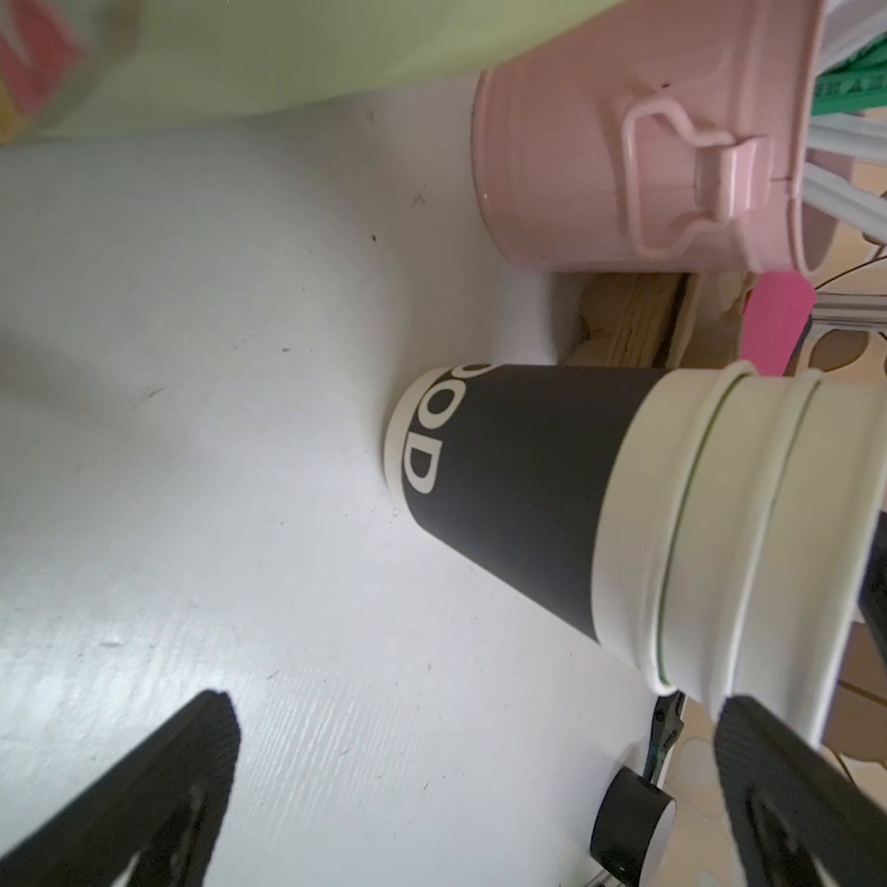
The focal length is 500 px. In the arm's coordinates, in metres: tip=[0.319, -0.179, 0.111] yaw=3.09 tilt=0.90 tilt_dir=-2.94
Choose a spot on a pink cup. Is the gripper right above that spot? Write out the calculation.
Pink cup: at (639, 131)
Where the gripper would land: (227, 562)
Offset right in the picture ≈ 0.101 m
Offset up in the picture ≈ 0.119 m
Picture right, in the arm's axes = (cos(yaw), sin(yaw)) = (cos(3.09), sin(3.09)) = (-0.999, 0.052)
Picture up, in the arm's axes = (-sin(yaw), cos(yaw)) = (-0.052, -0.999)
Move = offset right · picture right + offset up · picture up = 0.101 · (-0.999, 0.052) + 0.119 · (-0.052, -0.999) = (-0.107, -0.114) m
Goal = tip + move = (0.319, -0.179) + (-0.107, -0.114) = (0.212, -0.293) m
Length of the move = √((-0.107)² + (-0.114)²) = 0.156 m
Lined up (within 0.02 m)? 0.156 ≥ 0.02, so no
